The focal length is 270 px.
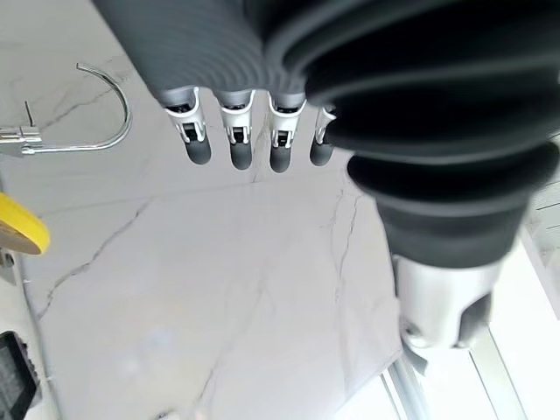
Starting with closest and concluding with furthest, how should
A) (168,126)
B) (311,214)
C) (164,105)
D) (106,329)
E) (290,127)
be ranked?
(164,105), (290,127), (106,329), (168,126), (311,214)

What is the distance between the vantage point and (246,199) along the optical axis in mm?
943

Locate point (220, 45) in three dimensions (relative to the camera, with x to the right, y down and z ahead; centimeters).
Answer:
(-1.6, -4.4, 6.6)

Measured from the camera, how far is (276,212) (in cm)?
99.5

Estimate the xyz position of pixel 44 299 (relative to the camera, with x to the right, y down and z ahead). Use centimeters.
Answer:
(-52.7, 16.3, 59.6)

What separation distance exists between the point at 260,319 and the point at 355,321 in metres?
0.40

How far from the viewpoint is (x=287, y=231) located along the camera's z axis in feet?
3.26

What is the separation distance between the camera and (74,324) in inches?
24.00

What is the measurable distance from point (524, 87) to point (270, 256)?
88.7cm

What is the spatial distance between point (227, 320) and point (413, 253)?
77.9 cm

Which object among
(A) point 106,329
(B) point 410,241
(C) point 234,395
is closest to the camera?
(B) point 410,241

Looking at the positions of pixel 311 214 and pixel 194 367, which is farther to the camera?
pixel 311 214

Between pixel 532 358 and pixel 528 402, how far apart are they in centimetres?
29.7

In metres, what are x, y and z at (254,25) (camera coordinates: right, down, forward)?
(-0.007, -0.043, 0.059)

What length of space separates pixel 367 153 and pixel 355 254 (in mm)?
1126

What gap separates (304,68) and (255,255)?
33.03 inches

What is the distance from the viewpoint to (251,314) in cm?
82.1

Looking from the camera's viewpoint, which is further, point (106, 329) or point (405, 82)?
point (106, 329)

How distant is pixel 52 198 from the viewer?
65.9 centimetres

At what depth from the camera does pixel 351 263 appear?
111.5 centimetres

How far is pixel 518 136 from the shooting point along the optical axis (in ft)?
0.17

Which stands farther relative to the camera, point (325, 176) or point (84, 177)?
point (325, 176)

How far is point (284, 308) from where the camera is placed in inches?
34.89
